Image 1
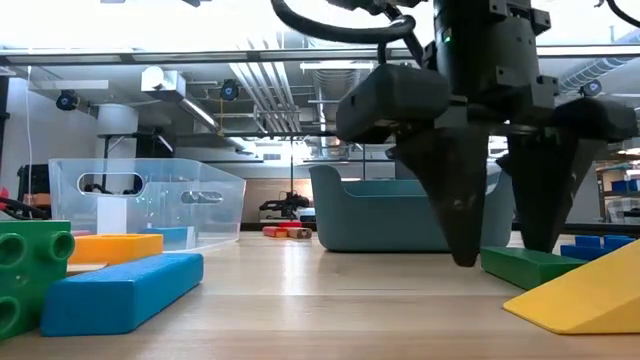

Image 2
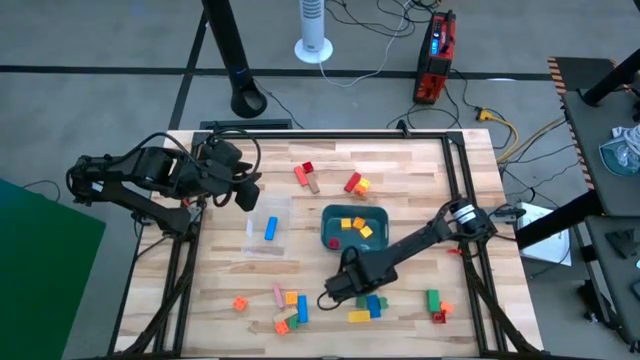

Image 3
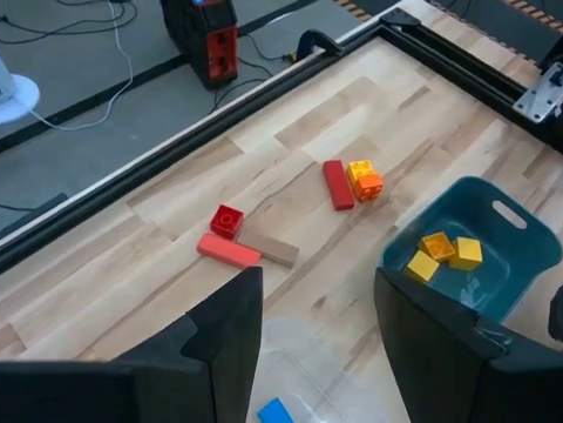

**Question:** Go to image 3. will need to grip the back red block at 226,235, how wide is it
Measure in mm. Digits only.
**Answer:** 37

